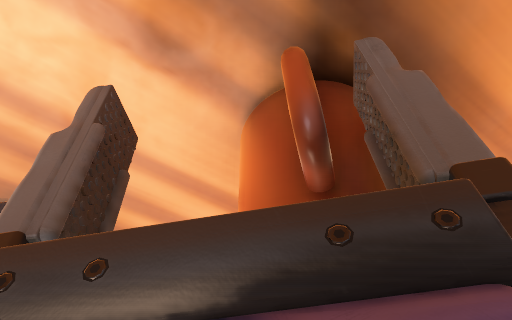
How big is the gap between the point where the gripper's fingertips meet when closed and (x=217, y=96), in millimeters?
54

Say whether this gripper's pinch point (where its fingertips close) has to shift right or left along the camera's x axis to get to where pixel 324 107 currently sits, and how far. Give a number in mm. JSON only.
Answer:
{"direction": "right", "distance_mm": 40}

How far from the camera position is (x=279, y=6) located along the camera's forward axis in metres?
0.171

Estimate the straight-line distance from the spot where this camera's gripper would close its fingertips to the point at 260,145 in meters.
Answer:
0.034

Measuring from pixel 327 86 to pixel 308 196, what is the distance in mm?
76

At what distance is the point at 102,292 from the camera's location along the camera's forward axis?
0.061 meters

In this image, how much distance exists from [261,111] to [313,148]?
7.9 cm

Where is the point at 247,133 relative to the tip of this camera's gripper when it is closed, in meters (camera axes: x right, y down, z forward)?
(0.003, 0.013, 0.047)

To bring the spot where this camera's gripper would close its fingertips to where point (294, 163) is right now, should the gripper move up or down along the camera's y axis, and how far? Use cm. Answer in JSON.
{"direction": "down", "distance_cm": 2.9}

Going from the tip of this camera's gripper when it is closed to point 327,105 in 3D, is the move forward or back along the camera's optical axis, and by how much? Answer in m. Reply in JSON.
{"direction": "forward", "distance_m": 0.025}

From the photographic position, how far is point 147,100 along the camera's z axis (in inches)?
8.00

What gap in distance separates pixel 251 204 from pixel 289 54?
0.207 feet

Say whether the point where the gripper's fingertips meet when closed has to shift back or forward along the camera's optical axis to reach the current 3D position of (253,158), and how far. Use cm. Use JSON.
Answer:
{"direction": "forward", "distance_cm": 2.5}

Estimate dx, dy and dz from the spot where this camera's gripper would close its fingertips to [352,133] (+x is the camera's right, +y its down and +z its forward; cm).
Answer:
(5.0, 1.6, 0.9)

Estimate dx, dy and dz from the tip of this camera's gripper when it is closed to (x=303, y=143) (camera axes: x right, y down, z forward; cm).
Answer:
(2.3, 2.2, -3.0)

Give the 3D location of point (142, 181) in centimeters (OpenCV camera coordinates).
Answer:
(-7.6, 1.4, 24.6)

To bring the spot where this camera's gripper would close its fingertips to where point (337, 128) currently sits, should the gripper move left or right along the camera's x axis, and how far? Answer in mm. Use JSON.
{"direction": "right", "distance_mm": 44}

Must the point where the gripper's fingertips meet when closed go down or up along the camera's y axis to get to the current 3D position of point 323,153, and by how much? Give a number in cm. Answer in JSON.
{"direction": "down", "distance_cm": 2.5}

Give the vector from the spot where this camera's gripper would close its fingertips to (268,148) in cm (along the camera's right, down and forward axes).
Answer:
(1.3, 2.2, 1.8)

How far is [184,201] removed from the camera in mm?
261
